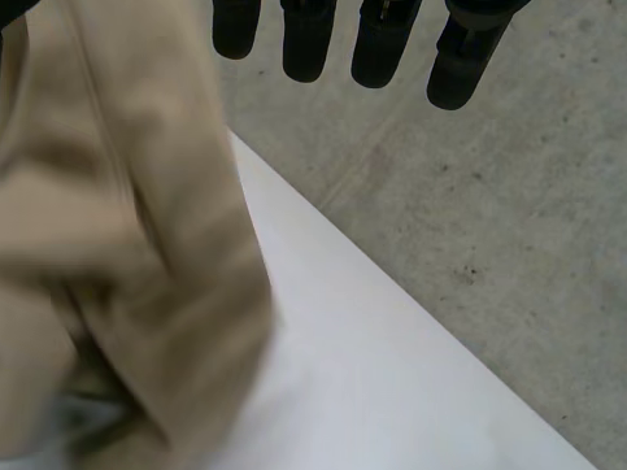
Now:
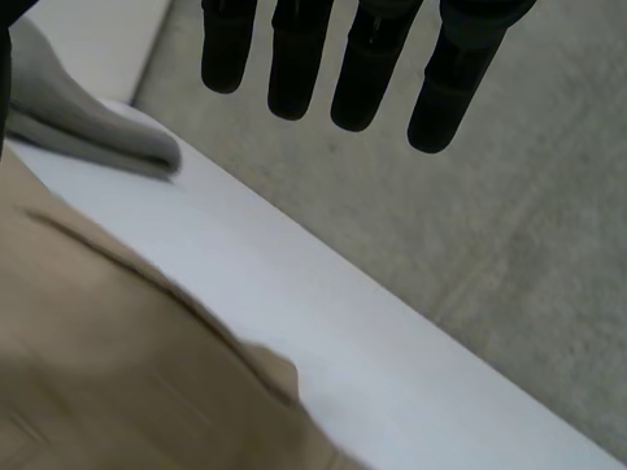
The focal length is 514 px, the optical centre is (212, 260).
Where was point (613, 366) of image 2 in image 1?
[421, 240]
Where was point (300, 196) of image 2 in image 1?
[234, 109]
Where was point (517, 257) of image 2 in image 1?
[375, 165]
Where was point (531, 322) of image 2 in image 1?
[378, 210]
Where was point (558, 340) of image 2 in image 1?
[393, 223]
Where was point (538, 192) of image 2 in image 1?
[393, 119]
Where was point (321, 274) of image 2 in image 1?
[238, 166]
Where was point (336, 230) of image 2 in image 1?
[258, 138]
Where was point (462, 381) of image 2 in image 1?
[321, 241]
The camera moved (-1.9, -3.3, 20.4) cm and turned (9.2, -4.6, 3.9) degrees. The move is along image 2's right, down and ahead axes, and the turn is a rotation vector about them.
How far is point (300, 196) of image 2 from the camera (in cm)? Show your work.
In image 1: (234, 109)
Lens distortion: small
Corrected for the turn = (234, 109) rotated by (-9.2, 4.6, -3.9) degrees = (267, 192)
Parallax in x = 267 - 300 = -33 px
Pixels from centre = 267 - 212 = 55 px
Depth = (focal length × move right - pixels from centre × move ahead) / parallax = (514 × (-1.9) - 55 × 20.4) / (-33) = (-976.6 - 1122) / (-33) = -2098.6 / (-33) = 63.6 cm
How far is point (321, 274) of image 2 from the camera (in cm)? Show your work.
In image 1: (238, 166)
Lens distortion: small
Corrected for the turn = (238, 166) rotated by (-9.2, 4.6, -3.9) degrees = (275, 246)
Parallax in x = 275 - 321 = -46 px
Pixels from centre = 275 - 212 = 63 px
Depth = (focal length × move right - pixels from centre × move ahead) / parallax = (514 × (-1.9) - 63 × 20.4) / (-46) = (-976.6 - 1285.2) / (-46) = -2261.8 / (-46) = 49.2 cm
